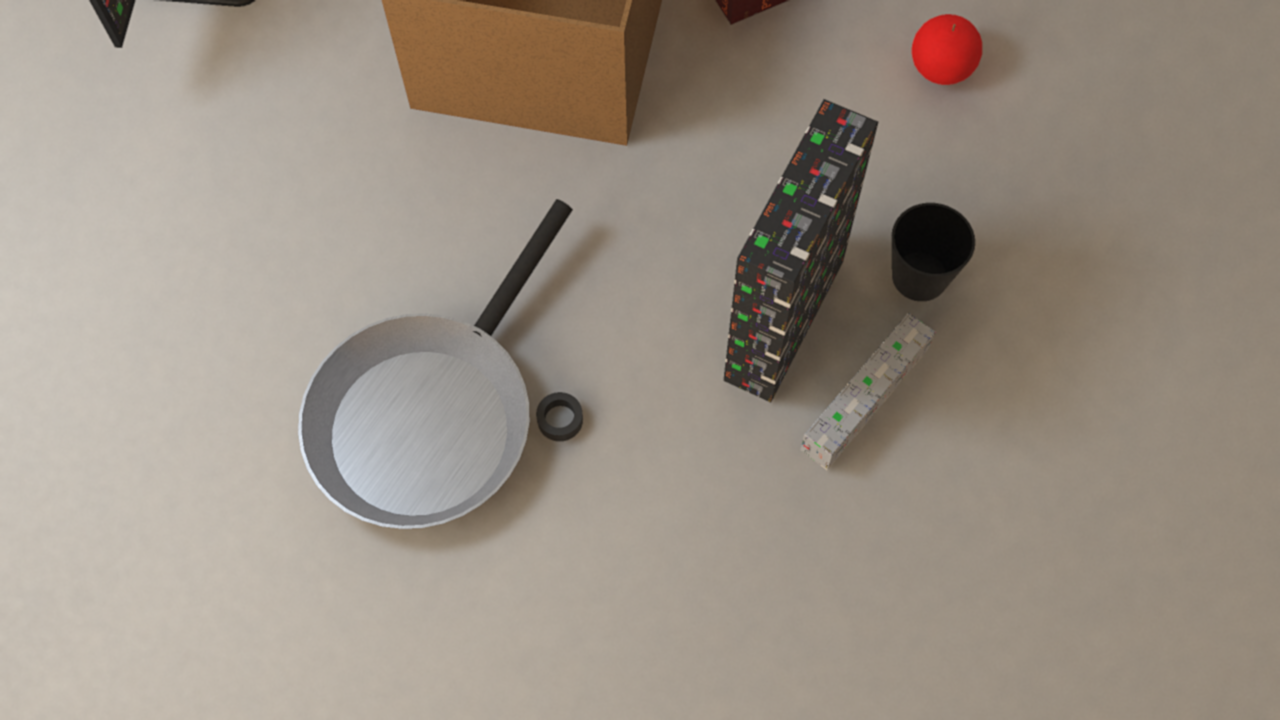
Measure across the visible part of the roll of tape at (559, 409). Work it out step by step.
Physical size ~ 5.4 cm
Edge pixels: (559, 392), (559, 441)
Size in pixels = 441 - 392 = 49 px
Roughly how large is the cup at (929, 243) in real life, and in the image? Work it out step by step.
Physical size ~ 10.3 cm
Edge pixels: (894, 285), (957, 211)
Size in pixels = sqrt((957 - 894)**2 + (285 - 211)**2) = 97 px
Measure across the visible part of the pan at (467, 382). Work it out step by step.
Physical size ~ 19.5 cm
Edge pixels: (422, 313), (518, 460)
Size in pixels = sqrt((518 - 422)**2 + (460 - 313)**2) = 176 px
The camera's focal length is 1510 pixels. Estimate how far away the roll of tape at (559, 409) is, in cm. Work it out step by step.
Distance from the camera = focal length * physical size / size in pixels = 1510 * 5.4 / 49 = 166.4 cm
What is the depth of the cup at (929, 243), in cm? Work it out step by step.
Distance from the camera = focal length * physical size / size in pixels = 1510 * 10.3 / 97 = 160.3 cm
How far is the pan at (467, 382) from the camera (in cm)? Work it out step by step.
Distance from the camera = focal length * physical size / size in pixels = 1510 * 19.5 / 176 = 167.3 cm
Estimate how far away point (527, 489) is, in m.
1.584
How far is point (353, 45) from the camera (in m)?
1.809
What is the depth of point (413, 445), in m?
1.600
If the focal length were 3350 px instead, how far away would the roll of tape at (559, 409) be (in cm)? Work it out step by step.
Distance from the camera = focal length * physical size / size in pixels = 3350 * 5.4 / 49 = 369.2 cm
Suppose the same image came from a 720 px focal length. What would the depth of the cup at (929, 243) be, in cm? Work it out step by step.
Distance from the camera = focal length * physical size / size in pixels = 720 * 10.3 / 97 = 76.5 cm
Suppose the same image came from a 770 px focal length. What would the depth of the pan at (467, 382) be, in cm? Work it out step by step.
Distance from the camera = focal length * physical size / size in pixels = 770 * 19.5 / 176 = 85.3 cm
